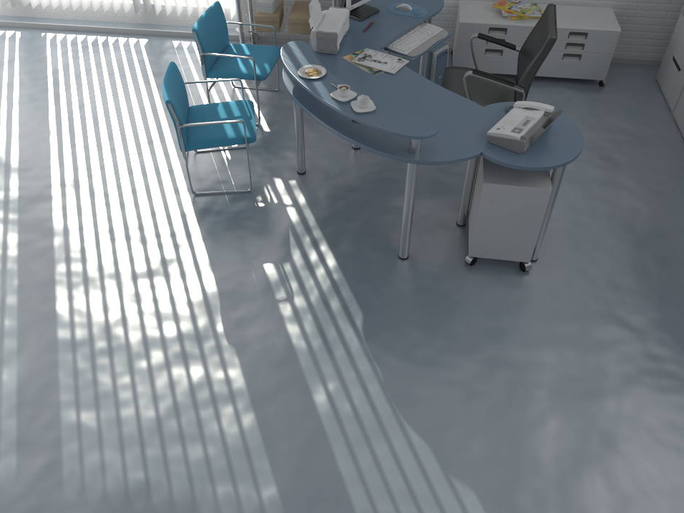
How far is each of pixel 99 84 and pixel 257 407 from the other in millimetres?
3453

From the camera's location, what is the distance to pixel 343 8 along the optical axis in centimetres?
416

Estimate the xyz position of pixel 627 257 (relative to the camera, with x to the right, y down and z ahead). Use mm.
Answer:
(1696, 4, 3794)

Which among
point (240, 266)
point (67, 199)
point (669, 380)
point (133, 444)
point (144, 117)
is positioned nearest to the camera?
point (133, 444)

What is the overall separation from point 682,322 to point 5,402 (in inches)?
138

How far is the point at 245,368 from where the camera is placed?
3.20 metres

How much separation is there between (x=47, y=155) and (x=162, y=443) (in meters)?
2.59

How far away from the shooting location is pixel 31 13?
6.13 m

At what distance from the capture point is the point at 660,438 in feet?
9.65

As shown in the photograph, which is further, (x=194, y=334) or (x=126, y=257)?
(x=126, y=257)

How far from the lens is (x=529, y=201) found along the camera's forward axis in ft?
11.0

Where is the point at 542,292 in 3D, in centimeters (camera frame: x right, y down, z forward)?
(113, 21, 358)

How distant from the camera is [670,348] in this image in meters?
3.31

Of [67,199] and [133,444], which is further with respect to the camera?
[67,199]

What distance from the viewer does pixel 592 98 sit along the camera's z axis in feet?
16.7

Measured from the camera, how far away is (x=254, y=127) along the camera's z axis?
408 centimetres

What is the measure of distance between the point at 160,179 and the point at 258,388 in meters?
1.87

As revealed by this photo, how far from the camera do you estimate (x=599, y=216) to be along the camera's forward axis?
4.06 m

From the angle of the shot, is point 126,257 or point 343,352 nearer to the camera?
point 343,352

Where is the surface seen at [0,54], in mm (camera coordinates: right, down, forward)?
(-3037, -1800, 5606)

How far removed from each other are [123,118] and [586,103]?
3.62 meters

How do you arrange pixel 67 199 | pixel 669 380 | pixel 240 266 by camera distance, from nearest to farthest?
pixel 669 380, pixel 240 266, pixel 67 199

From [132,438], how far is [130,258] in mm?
1217
